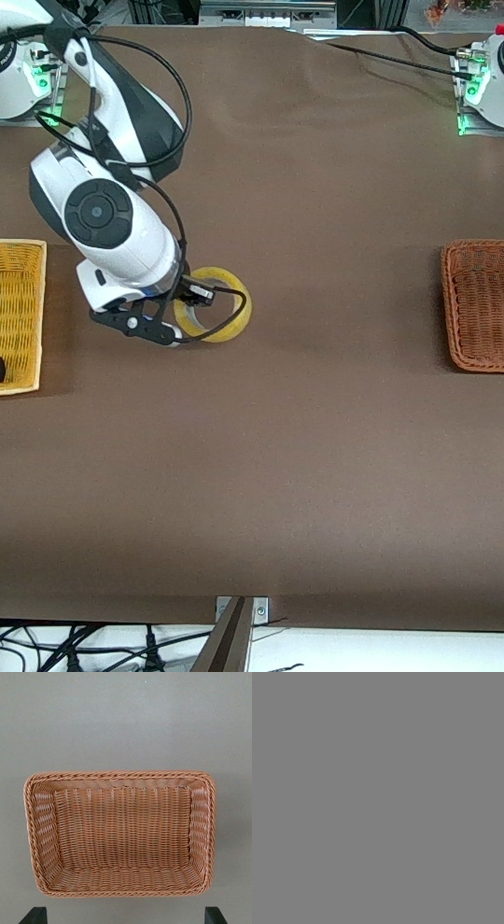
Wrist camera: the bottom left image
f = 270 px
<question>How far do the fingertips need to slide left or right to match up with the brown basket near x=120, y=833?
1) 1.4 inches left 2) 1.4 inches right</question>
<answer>1</answer>
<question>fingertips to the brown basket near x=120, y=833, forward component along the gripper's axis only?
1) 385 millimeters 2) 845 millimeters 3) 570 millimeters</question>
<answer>1</answer>
